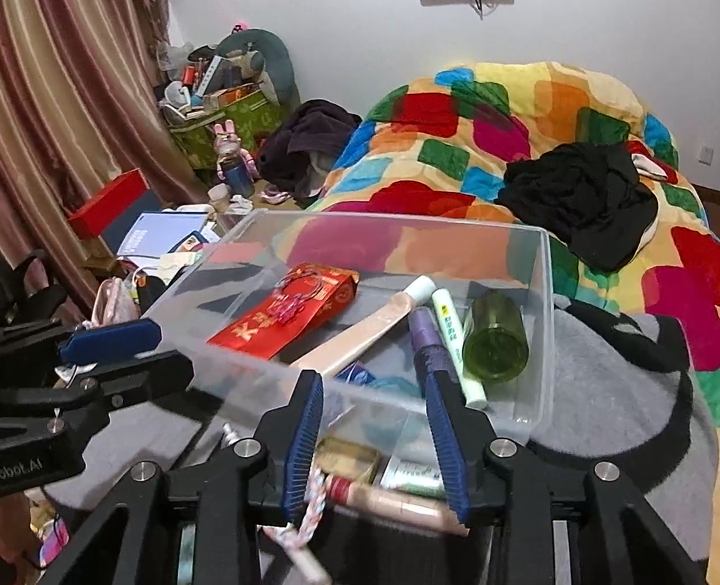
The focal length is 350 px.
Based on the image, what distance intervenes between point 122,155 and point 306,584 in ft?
6.45

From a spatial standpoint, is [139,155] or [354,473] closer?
[354,473]

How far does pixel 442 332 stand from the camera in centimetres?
24.4

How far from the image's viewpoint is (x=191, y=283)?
0.836 ft

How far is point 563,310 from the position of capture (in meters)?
0.24

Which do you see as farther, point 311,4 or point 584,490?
point 311,4

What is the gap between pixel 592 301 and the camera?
1.388 feet

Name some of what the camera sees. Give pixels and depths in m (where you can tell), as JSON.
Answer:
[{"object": "clear plastic bin", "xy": [407, 223]}, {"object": "red packet", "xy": [287, 316], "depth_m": 0.263}, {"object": "green bottle", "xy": [495, 339], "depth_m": 0.192}]

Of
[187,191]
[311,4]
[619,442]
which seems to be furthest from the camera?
[187,191]

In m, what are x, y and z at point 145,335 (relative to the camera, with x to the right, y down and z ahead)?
(-0.116, 0.023, 0.165)

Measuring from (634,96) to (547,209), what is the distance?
1.713 feet

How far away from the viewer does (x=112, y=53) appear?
1168 mm

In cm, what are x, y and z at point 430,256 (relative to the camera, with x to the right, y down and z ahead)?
(5.6, -2.9, 27.8)

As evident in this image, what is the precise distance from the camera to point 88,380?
10.2 centimetres

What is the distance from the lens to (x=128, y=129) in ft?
4.53

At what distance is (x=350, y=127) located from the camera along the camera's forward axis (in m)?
0.97

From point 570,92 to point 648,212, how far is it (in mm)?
354

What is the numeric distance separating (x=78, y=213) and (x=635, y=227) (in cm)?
143.6
